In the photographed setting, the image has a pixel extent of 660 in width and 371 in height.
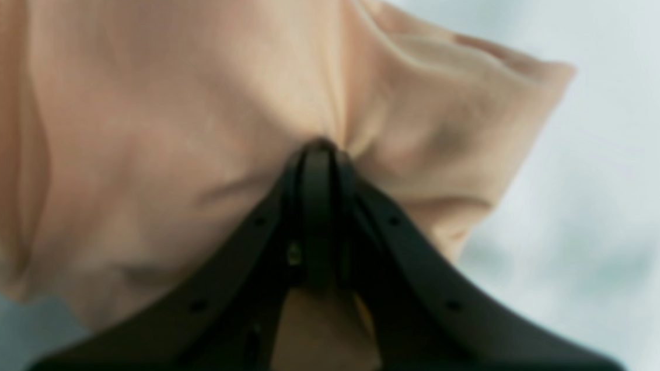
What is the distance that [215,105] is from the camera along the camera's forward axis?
0.113 meters

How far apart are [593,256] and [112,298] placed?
0.577ft

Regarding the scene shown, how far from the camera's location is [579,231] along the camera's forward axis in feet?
0.377

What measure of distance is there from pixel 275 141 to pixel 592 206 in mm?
116

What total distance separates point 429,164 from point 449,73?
0.031 meters

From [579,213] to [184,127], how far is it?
0.145 m

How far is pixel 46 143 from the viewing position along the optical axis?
0.394ft

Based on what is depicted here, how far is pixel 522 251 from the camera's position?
0.117 metres

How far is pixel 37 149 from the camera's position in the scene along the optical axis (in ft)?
0.393

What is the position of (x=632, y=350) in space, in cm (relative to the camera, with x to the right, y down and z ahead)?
(10.7, 5.8, 11.1)

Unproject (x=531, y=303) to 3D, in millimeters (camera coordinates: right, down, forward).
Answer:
(73, 43, 116)

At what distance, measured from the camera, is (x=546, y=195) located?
0.116m

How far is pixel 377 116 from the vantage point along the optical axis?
112 millimetres

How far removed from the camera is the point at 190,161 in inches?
4.51

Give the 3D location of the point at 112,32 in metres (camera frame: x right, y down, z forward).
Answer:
(-0.079, -0.055, 0.116)

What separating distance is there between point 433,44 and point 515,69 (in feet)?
0.097

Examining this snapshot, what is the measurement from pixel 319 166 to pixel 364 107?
0.030 metres

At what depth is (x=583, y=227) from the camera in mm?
115
